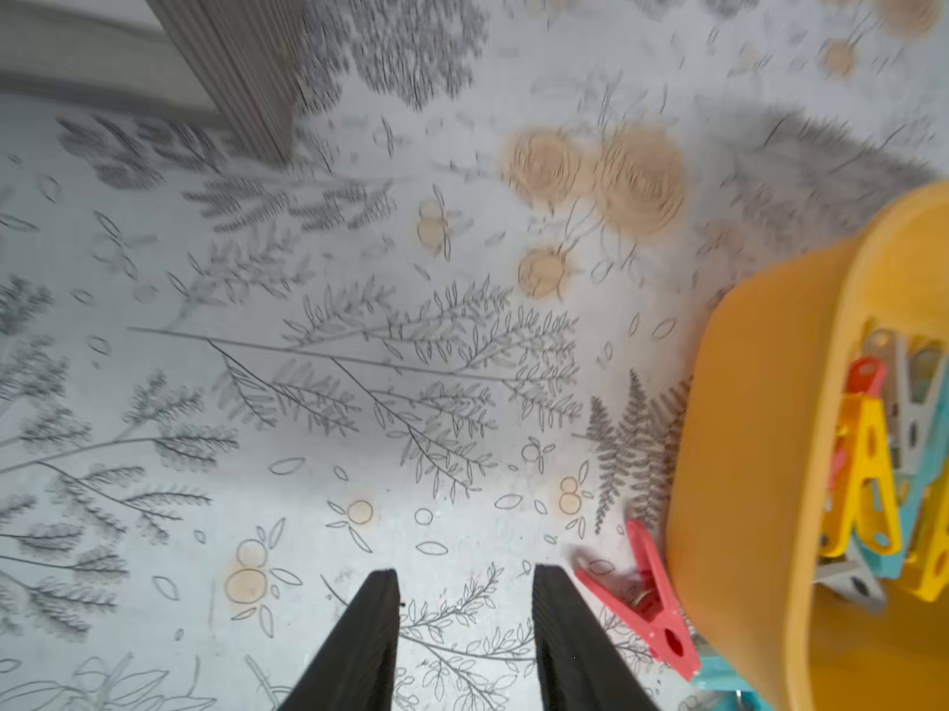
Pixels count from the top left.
forward gap from the gripper tips along the gripper's axis to the yellow clothespin at pixel (863,497) ... 2.0 inches
required lateral move for the yellow clothespin at pixel (863,497) ... Right
left or right from the jaws to the red clothespin at pixel (653,615) ... Right
gripper advance to level with the red clothespin at pixel (653,615) ... 1.1 inches
